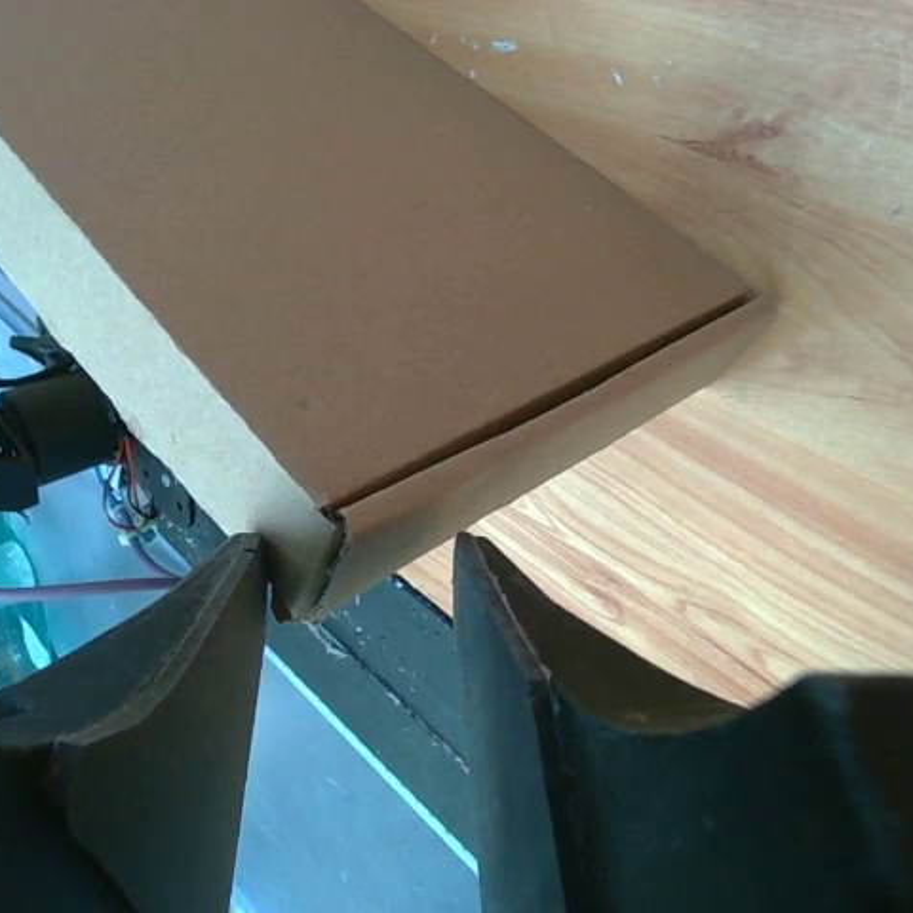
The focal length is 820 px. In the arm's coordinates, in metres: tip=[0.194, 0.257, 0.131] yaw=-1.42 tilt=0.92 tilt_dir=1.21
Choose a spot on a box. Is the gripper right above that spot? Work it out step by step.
Box: at (375, 312)
Where the gripper would land: (326, 550)
Offset right in the picture ≈ -0.018 m (as if seen from straight overhead; perspective puts the point's pixel right of the landing spot)
Offset up in the picture ≈ 0.035 m
Picture right, in the arm's axes = (cos(yaw), sin(yaw)) = (cos(-1.42), sin(-1.42)) = (0.150, -0.989)
Picture up, in the arm's axes = (-sin(yaw), cos(yaw)) = (0.989, 0.150)
Move = offset right × picture right + offset up × picture up = -0.018 × (0.150, -0.989) + 0.035 × (0.989, 0.150) = (0.032, 0.023) m
Goal = tip + move = (0.194, 0.257) + (0.032, 0.023) = (0.226, 0.280) m
Length of the move = √(0.032² + 0.023²) = 0.039 m
Lined up (within 0.02 m)? 0.039 ≥ 0.02, so no
